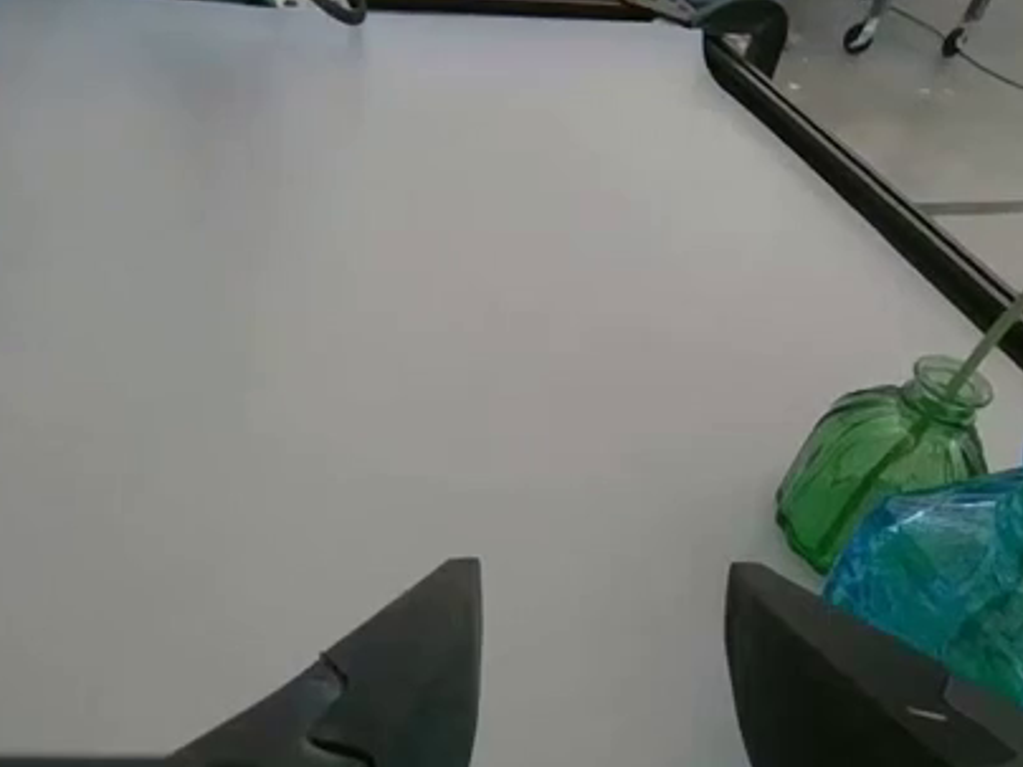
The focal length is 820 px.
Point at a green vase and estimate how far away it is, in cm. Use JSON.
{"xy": [892, 444], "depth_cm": 28.1}
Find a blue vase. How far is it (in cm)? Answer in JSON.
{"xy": [998, 568], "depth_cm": 19.0}
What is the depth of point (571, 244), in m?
0.436
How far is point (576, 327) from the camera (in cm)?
38.7
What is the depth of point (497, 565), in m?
0.286
